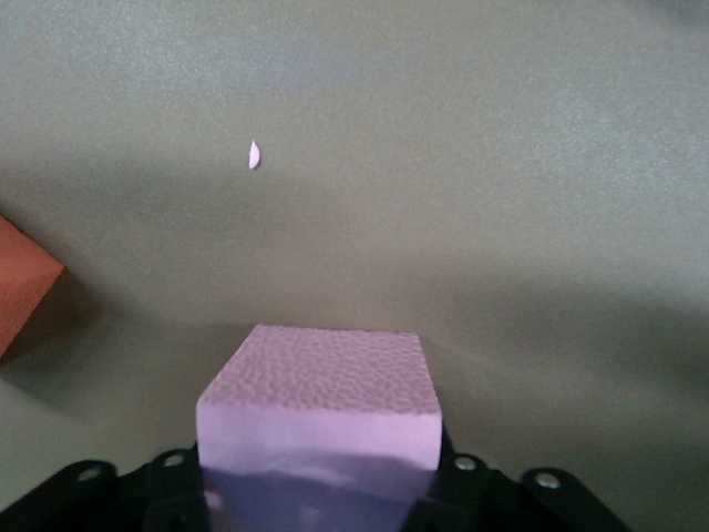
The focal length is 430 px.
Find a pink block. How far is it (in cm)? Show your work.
Location: (334, 409)
Endpoints: (197, 408), (441, 423)
Apparent span = √((441 − 197)² + (423 − 408)²) = 244 px
Actual span ≈ 5.9 cm
Depth = focal length × actual span / apparent span = 430 × 5.9 / 244 = 10.4 cm
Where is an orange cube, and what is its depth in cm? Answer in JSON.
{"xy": [30, 270], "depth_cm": 14.3}
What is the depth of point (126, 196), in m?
0.150
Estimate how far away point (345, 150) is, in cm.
14.3
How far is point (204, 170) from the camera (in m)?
0.147
